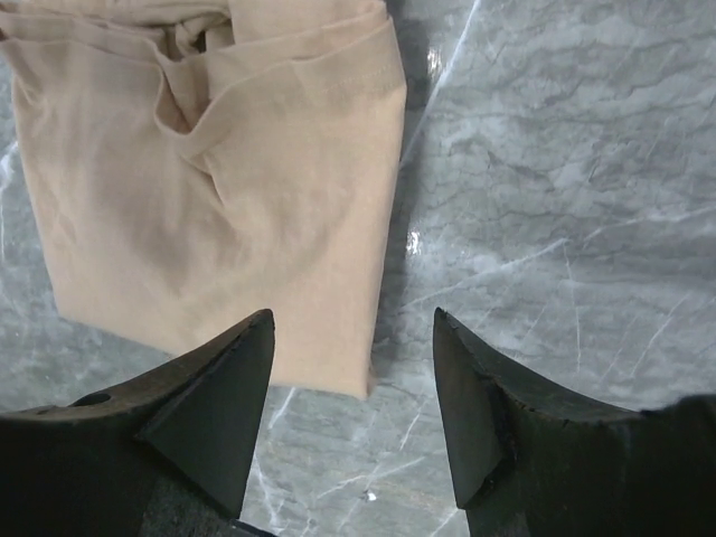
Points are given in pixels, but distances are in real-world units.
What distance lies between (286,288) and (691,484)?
19.9cm

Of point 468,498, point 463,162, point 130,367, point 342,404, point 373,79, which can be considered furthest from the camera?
point 130,367

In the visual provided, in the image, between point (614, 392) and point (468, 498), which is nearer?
point (468, 498)

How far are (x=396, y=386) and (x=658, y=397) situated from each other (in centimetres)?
13.2

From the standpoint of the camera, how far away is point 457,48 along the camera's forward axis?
0.622 feet

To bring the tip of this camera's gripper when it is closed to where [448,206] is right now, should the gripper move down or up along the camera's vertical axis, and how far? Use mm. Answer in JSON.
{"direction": "up", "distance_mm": 47}

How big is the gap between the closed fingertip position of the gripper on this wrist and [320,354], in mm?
84

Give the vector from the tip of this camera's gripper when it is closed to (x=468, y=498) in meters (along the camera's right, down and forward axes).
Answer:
(0.028, 0.032, -0.053)

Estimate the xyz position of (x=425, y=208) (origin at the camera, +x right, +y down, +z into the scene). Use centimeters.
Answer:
(2.9, -2.8, 21.7)

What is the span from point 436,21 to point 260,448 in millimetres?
287

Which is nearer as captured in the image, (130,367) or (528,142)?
(528,142)

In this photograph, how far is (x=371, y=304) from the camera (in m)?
0.212

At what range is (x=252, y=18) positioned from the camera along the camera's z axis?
0.184 meters

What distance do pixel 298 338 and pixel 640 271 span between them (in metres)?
0.164

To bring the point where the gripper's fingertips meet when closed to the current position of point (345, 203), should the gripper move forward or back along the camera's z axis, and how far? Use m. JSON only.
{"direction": "forward", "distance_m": 0.056}

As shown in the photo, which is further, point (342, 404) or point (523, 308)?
point (342, 404)

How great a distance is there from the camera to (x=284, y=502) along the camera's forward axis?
32.4 centimetres

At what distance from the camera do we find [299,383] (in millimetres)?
238

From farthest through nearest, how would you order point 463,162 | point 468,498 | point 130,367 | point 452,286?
point 130,367
point 452,286
point 463,162
point 468,498

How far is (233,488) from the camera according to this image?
10.6cm

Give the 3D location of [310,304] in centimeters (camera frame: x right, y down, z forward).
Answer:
(-2.8, 1.9, 22.1)

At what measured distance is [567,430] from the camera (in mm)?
48

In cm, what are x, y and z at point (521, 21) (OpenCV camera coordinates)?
(6.4, -10.0, 17.8)

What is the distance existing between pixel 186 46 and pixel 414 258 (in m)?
0.155

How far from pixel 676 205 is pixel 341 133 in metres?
0.145

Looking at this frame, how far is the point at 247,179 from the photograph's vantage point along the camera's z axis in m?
0.222

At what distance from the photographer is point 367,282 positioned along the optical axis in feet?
0.686
